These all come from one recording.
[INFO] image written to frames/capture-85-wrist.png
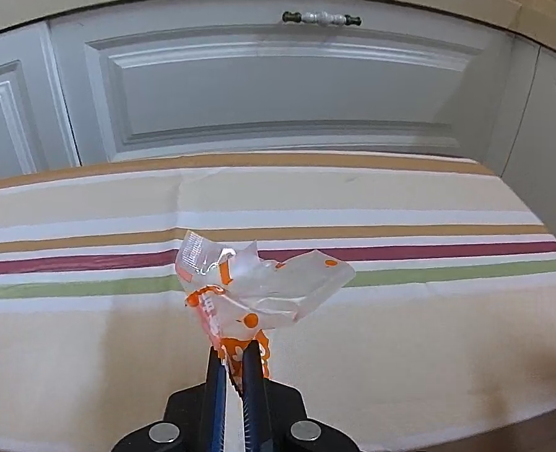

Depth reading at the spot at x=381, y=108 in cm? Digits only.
63.0

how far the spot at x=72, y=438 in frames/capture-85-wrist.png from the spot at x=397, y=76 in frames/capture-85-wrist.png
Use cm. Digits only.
65.5

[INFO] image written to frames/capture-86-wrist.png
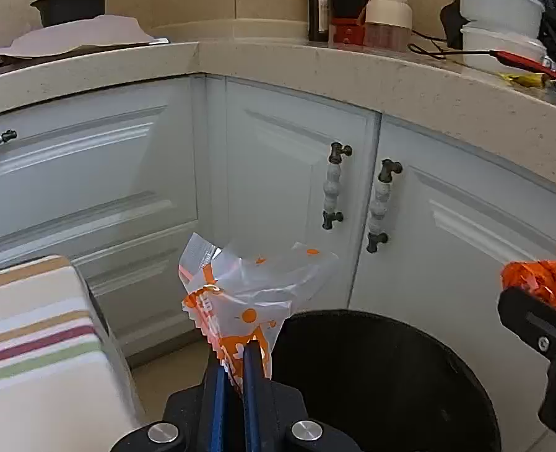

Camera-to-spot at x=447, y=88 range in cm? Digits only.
30.8

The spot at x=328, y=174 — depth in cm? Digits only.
46.3

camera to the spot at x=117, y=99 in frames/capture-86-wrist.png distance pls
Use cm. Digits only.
59.1

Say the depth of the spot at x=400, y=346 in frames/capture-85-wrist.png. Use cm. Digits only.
17.2

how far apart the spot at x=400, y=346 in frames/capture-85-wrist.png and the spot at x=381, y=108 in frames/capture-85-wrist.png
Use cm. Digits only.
54.3

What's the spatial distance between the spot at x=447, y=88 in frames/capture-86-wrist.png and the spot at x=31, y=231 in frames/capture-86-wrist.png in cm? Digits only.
67.1

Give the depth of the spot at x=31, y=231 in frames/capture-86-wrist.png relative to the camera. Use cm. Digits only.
58.3

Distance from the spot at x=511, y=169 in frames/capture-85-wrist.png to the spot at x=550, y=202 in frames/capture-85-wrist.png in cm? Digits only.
12.0

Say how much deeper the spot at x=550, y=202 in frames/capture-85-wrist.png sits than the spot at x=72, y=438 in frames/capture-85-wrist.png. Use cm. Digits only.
45.3

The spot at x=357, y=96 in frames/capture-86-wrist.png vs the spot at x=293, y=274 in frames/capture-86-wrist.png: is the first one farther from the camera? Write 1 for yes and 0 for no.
1

